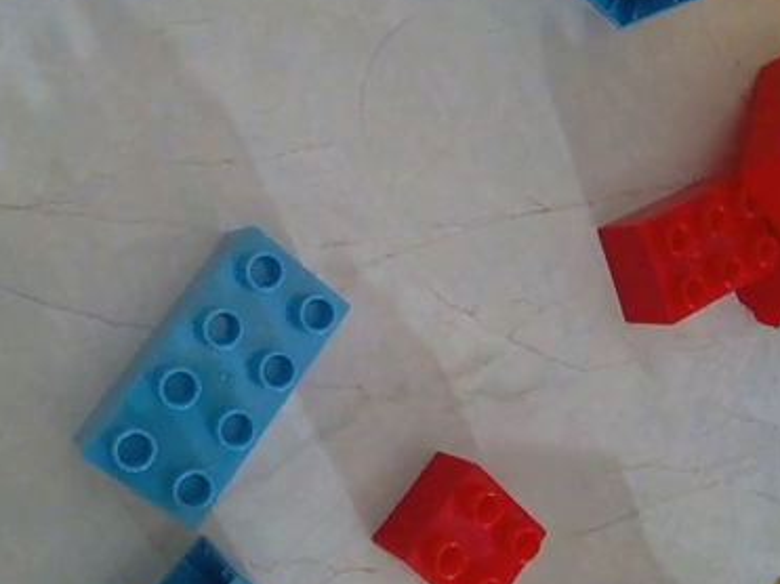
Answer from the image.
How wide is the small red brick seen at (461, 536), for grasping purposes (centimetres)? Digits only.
3.5
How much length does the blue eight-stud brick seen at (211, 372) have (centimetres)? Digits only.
6.3
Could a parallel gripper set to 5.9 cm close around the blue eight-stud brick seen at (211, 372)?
Yes.
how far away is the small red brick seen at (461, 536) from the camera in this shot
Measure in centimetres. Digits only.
21.1
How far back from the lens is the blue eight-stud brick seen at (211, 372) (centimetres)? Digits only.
18.6
